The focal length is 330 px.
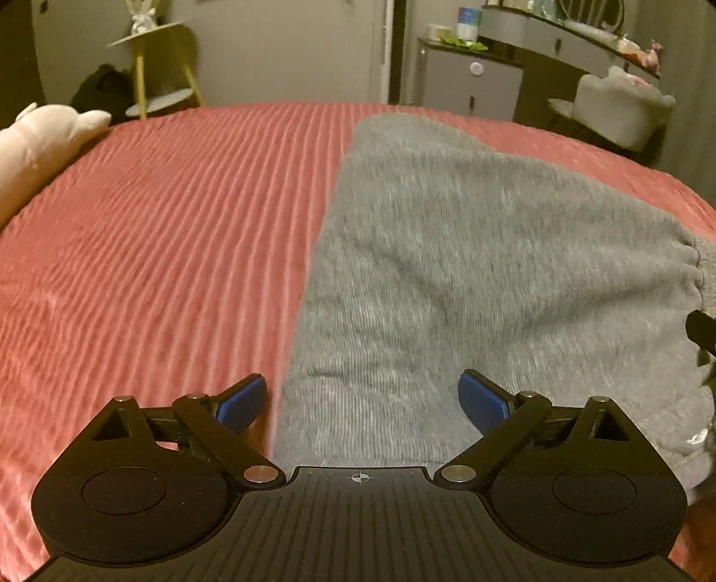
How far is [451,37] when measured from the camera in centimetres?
114.7

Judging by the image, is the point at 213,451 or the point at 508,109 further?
the point at 508,109

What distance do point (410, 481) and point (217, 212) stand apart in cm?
25.9

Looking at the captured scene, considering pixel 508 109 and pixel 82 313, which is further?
pixel 508 109

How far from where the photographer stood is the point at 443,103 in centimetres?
116.3

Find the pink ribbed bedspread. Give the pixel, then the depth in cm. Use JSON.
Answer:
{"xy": [157, 246], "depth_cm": 23.3}

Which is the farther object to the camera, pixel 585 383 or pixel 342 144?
pixel 342 144

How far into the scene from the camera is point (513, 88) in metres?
1.059

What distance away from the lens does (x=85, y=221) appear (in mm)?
260

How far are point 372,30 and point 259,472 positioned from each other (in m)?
1.839

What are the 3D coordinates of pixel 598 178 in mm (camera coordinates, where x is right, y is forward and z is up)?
(292, 317, 145)

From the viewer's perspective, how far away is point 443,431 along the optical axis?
0.424 feet

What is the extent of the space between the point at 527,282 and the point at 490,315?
0.027m

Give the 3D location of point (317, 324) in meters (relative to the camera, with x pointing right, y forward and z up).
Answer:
(-0.019, 0.153, -0.013)

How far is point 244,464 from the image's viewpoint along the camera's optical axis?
0.064m

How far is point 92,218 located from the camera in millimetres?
263

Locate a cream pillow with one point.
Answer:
[40,139]

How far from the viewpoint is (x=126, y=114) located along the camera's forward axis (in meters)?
1.277
